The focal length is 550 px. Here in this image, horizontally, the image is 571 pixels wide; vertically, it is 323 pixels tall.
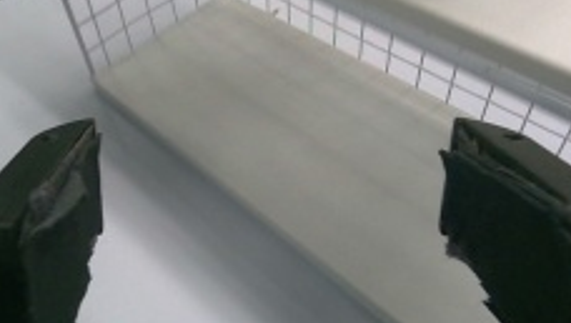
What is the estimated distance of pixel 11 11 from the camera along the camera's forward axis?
20.33 inches

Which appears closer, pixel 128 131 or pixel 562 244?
pixel 562 244

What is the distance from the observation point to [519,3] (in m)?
0.16

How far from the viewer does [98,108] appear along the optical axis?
42.6cm

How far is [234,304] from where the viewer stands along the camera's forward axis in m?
0.32

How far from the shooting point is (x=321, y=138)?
1.242ft

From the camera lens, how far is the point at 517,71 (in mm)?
152

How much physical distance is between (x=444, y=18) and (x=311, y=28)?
314 mm

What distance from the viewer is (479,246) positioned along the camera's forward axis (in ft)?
0.31

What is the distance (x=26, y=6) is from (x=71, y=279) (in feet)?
1.73

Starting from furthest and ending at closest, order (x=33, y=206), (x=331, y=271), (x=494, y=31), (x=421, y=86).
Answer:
1. (x=421, y=86)
2. (x=331, y=271)
3. (x=494, y=31)
4. (x=33, y=206)

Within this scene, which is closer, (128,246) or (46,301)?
(46,301)

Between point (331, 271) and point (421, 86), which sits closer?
point (331, 271)

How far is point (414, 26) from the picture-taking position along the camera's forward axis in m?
0.17

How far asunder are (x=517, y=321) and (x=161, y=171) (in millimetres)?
323

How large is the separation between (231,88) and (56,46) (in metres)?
0.19

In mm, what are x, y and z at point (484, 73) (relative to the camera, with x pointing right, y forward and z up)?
(58, 165, 26)

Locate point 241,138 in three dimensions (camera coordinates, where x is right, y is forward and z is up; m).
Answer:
(-0.032, 0.381, 0.016)

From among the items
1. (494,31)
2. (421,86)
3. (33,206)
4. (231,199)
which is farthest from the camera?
(421,86)

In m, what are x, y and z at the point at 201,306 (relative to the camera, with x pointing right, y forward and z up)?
(-0.050, 0.322, -0.085)

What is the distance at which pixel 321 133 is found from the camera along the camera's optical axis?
38.2 cm

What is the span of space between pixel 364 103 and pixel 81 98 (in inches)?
8.96

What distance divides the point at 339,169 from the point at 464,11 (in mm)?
208
